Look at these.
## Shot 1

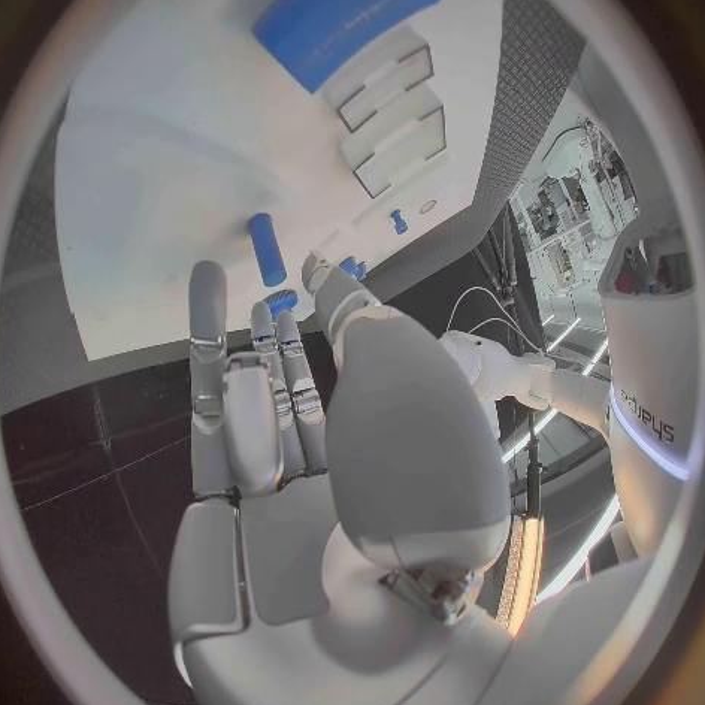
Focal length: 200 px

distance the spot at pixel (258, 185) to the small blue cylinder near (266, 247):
34 millimeters
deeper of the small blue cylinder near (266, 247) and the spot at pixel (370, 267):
the spot at pixel (370, 267)
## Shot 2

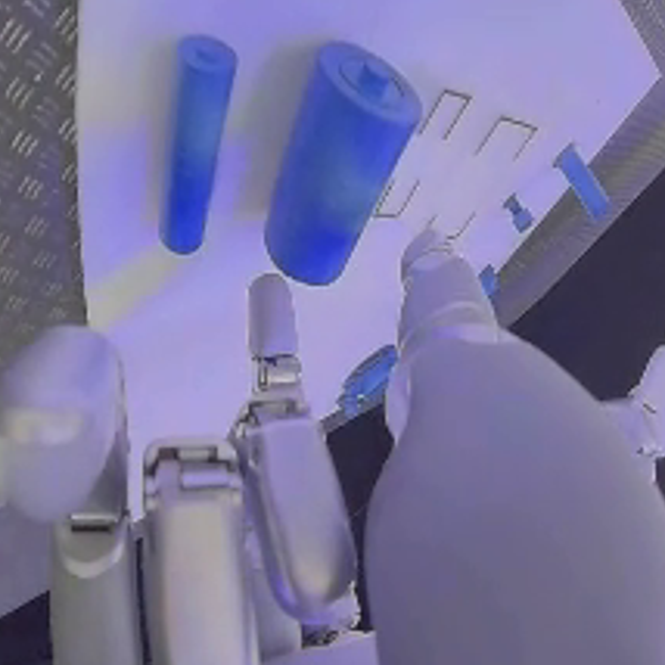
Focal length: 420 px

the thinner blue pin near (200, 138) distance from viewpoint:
96 millimeters
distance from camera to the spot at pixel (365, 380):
369 millimeters
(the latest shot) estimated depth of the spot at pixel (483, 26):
136 millimeters
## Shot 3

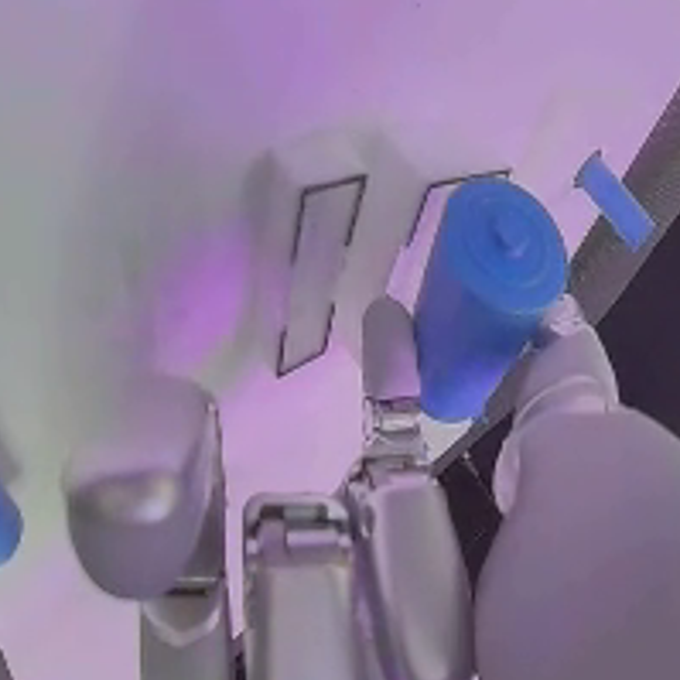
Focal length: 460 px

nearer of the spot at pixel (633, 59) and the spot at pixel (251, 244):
the spot at pixel (251, 244)
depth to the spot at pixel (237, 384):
146 millimeters
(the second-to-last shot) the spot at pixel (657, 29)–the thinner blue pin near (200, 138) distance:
291 millimeters
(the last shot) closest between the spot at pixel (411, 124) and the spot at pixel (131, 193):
the spot at pixel (131, 193)
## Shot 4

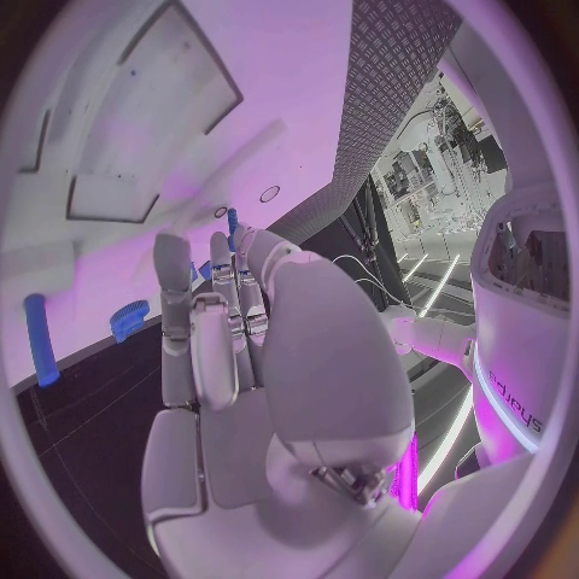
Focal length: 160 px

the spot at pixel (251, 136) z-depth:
78 millimeters
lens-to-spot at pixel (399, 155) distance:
2258 millimeters
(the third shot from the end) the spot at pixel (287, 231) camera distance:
132 millimeters
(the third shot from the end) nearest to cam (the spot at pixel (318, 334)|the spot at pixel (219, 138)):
the spot at pixel (219, 138)
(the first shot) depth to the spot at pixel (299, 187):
121 millimeters
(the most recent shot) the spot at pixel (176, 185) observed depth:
72 millimeters
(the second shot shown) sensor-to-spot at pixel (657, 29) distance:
199 millimeters
